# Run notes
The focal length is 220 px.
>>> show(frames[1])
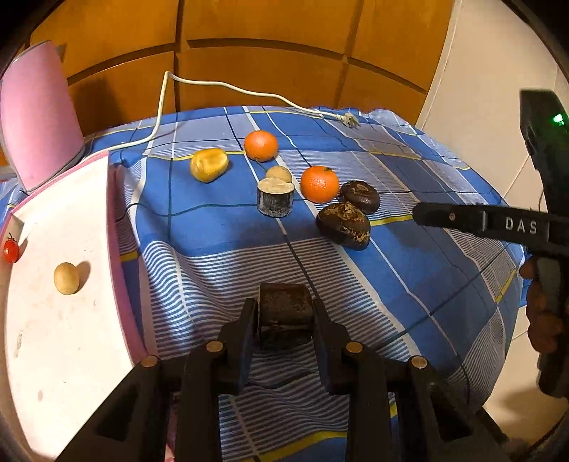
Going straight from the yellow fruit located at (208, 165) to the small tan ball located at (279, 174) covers 0.07m.
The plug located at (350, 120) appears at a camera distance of 0.40m.
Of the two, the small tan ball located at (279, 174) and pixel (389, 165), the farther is pixel (389, 165).
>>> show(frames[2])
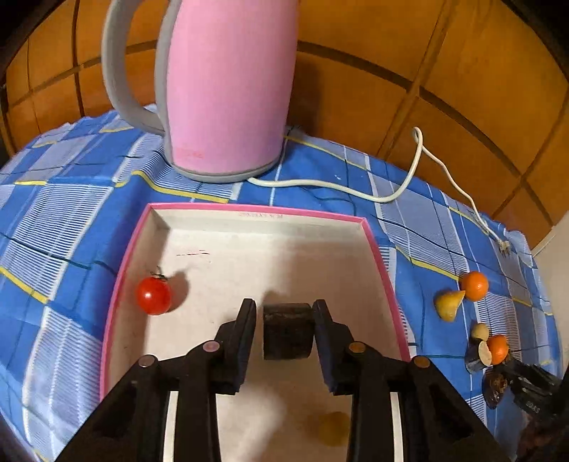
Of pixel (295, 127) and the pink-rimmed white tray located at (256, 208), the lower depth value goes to the pink-rimmed white tray located at (256, 208).
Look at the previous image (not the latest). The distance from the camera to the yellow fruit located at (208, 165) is 0.20m.
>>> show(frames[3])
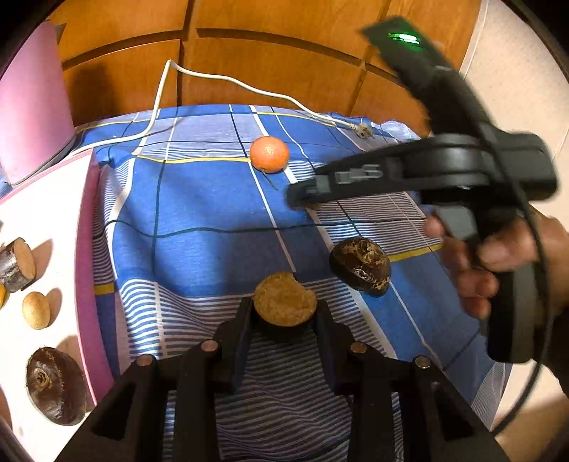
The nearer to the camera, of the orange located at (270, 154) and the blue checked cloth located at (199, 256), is the blue checked cloth.
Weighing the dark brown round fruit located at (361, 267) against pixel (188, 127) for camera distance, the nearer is the dark brown round fruit located at (361, 267).
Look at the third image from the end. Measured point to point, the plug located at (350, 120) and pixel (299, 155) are 0.23m apart.
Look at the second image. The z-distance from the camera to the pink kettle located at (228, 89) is 0.14m.
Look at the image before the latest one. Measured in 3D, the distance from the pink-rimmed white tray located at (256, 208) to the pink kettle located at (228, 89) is 0.11m.
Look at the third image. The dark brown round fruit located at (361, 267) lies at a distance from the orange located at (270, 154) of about 0.14m.
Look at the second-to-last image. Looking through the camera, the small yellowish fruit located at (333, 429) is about 0.09m away.
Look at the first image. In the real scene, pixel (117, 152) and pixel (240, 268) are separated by 0.26m, point to point.
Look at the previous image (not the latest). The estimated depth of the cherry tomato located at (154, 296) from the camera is 0.12m.
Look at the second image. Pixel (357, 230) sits 0.18m from the camera.
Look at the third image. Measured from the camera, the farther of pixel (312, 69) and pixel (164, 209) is pixel (312, 69).
